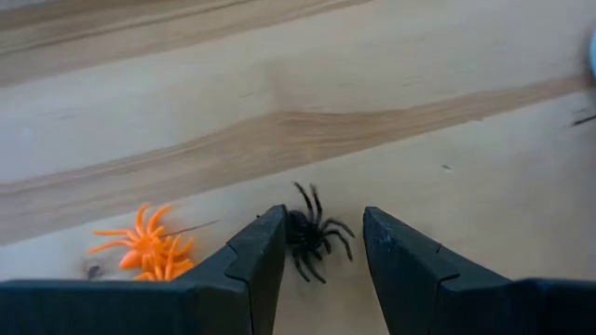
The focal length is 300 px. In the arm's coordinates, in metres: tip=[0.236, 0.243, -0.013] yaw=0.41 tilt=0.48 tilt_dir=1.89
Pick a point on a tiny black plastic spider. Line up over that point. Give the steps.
Tiny black plastic spider: at (307, 233)
Going straight down, the gripper lands at: (327, 222)
Gap right in the image ≈ -0.008 m
Gap up in the image ≈ -0.004 m
Image right, in the arm's axes = (cos(yaw), sin(yaw)) = (cos(0.41), sin(0.41)) = (0.917, 0.399)
Image up, in the arm's axes = (-sin(yaw), cos(yaw)) = (-0.399, 0.917)
Move = gap right × image right + gap up × image up = -0.008 × (0.917, 0.399) + (-0.004) × (-0.399, 0.917) = (-0.006, -0.007) m
Target = tip + move = (0.236, 0.243) + (-0.006, -0.007) = (0.230, 0.236) m
Distance to move = √((-0.006)² + (-0.007)²) = 0.009 m
Lined up to begin with (within 0.02 m)? 0.009 < 0.02, so yes
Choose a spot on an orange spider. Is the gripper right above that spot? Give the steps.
Orange spider: at (145, 243)
Going straight down, the gripper lands at: (327, 222)
Gap right in the image ≈ -0.063 m
Gap up in the image ≈ -0.007 m
Image right, in the arm's axes = (cos(yaw), sin(yaw)) = (cos(0.41), sin(0.41)) = (0.917, 0.399)
Image up, in the arm's axes = (-sin(yaw), cos(yaw)) = (-0.399, 0.917)
Move = gap right × image right + gap up × image up = -0.063 × (0.917, 0.399) + (-0.007) × (-0.399, 0.917) = (-0.055, -0.032) m
Target = tip + move = (0.236, 0.243) + (-0.055, -0.032) = (0.181, 0.211) m
Distance to move = √((-0.055)² + (-0.032)²) = 0.064 m
Lined up (within 0.02 m)? 0.064 ≥ 0.02, so no
